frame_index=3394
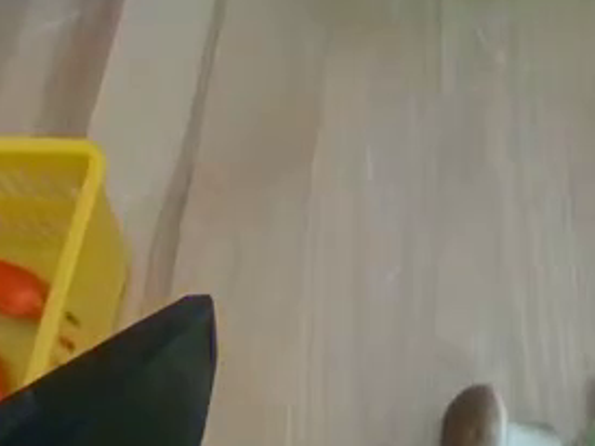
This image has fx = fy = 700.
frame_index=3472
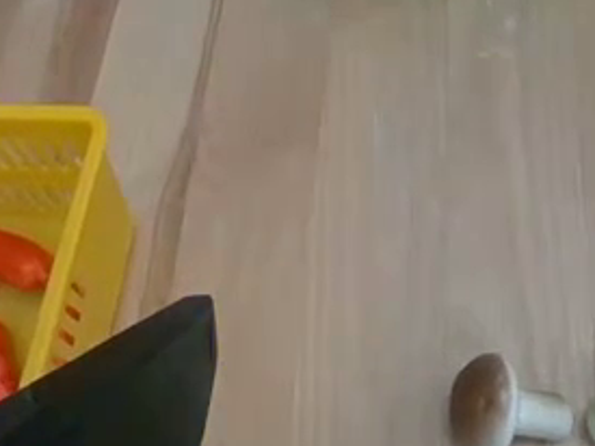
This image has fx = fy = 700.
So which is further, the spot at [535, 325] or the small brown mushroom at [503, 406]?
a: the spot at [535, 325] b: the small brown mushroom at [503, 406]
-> a
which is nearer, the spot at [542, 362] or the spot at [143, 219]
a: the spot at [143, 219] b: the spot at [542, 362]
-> b
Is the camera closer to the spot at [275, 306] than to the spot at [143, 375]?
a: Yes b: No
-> b
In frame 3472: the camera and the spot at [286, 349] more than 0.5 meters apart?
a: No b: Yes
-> a
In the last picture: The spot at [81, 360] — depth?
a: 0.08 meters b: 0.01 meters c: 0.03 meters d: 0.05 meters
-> a
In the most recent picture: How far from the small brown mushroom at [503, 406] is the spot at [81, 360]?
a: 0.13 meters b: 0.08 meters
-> a
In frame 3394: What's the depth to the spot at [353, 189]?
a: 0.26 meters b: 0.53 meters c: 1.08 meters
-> a
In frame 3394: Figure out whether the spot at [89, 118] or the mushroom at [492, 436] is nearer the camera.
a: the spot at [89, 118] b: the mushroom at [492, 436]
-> b
